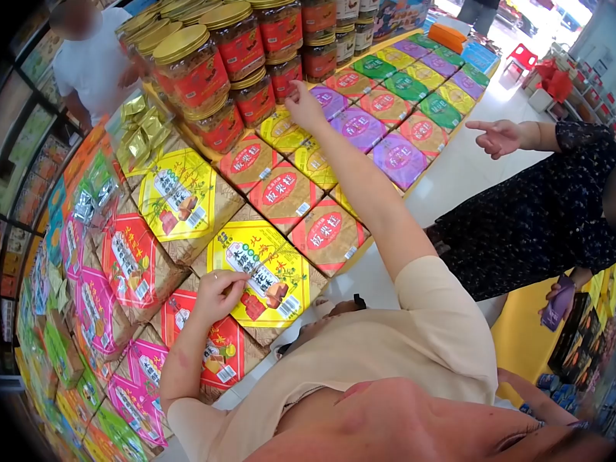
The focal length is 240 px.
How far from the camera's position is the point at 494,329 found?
896 millimetres

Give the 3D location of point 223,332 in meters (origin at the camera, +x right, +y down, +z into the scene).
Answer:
(-0.153, 0.181, 0.380)

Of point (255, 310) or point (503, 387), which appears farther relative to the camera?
point (503, 387)

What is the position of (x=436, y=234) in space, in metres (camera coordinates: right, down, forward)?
(0.597, 0.018, 0.996)

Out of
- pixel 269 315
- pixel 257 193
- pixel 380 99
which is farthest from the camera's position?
pixel 380 99

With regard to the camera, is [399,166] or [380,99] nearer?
[399,166]

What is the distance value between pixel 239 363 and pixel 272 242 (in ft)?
0.749

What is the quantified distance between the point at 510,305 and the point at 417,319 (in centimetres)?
126.7

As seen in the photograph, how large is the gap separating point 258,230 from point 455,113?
0.542 meters

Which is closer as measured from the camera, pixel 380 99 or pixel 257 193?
pixel 257 193

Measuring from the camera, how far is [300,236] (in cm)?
39.6

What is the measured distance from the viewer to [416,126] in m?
0.450

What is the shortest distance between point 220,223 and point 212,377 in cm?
29.3

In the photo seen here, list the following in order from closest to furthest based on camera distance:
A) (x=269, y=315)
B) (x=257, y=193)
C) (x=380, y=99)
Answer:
(x=269, y=315) < (x=257, y=193) < (x=380, y=99)

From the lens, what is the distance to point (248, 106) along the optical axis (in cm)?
40.3

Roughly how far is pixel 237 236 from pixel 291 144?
0.202 m

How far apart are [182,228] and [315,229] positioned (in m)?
0.230

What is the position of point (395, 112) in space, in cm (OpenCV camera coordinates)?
(19.4, -26.6, 46.0)

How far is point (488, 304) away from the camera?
1.246 meters

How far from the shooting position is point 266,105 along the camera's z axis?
439 millimetres

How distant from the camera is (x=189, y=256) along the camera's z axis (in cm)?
38.0

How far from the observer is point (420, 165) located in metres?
0.425

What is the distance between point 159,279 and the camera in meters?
0.355
